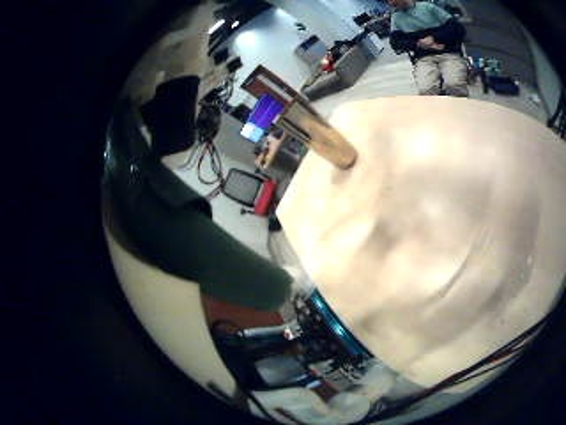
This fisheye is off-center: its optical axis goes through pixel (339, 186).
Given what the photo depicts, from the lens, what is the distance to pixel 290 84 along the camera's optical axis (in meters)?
2.96

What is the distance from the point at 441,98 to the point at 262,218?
8.566ft

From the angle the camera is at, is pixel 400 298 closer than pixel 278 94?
Yes

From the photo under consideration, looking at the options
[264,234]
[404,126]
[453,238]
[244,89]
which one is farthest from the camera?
[244,89]

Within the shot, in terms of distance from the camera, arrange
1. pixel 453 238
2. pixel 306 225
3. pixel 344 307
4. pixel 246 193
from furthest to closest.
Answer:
pixel 246 193
pixel 306 225
pixel 344 307
pixel 453 238

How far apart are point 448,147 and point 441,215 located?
0.580 ft

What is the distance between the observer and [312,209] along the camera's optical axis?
52.8cm

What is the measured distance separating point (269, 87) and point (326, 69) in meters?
1.61

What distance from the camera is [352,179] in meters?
0.45

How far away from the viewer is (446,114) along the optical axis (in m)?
0.30

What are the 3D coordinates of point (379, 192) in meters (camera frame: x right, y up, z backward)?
(0.112, -0.014, -0.367)

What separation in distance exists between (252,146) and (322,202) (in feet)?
7.04

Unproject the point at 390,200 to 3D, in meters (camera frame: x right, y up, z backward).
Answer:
(0.132, -0.036, -0.336)

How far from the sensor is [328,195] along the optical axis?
0.50 metres

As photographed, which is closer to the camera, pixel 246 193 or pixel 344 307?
pixel 344 307

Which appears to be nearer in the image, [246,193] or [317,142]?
[317,142]

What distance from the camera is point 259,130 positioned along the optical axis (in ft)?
5.41

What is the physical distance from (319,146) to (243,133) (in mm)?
1889

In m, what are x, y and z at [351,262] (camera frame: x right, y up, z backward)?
(0.031, -0.209, -0.335)

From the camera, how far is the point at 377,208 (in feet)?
1.15

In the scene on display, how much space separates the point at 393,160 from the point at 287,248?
185.6 centimetres

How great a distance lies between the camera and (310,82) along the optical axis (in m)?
2.88

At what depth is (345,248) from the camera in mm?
364
